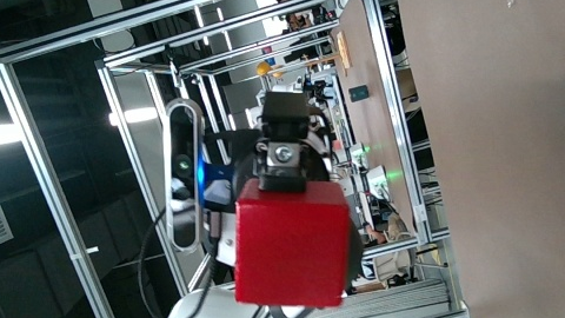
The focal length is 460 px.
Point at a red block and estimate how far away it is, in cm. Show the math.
Position in the image: (292, 234)
Edges: (289, 306), (294, 194)
Apparent size = √((294 - 289)² + (306 - 194)²) = 112 px
Actual size ≈ 6.5 cm
Distance = focal length · actual size / apparent size = 460 · 6.5 / 112 = 26.7 cm
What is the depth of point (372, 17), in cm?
189.7
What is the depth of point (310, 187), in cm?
29.0
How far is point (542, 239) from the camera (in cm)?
76.7
